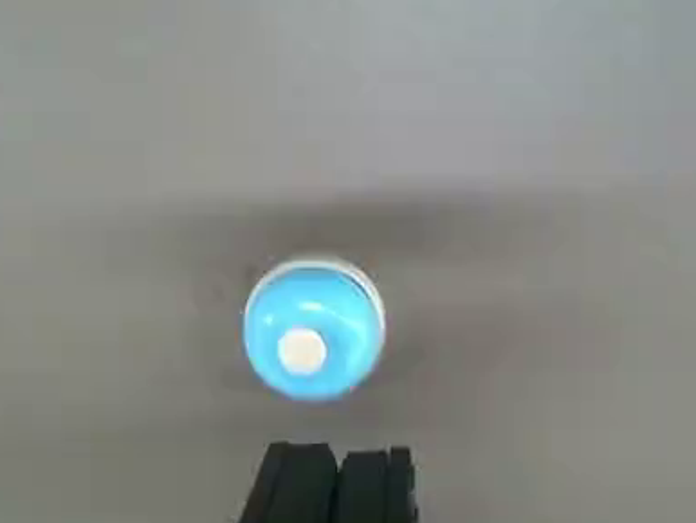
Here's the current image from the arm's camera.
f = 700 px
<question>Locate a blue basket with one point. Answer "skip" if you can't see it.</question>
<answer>skip</answer>
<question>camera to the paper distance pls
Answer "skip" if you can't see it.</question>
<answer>skip</answer>
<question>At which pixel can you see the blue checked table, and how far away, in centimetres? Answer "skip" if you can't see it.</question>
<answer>skip</answer>
<question>Can the camera see the blue bell right now?</question>
<answer>Yes</answer>
<question>Give the depth of the surface at (110, 202) relative to the camera.</question>
<answer>32.2 cm</answer>
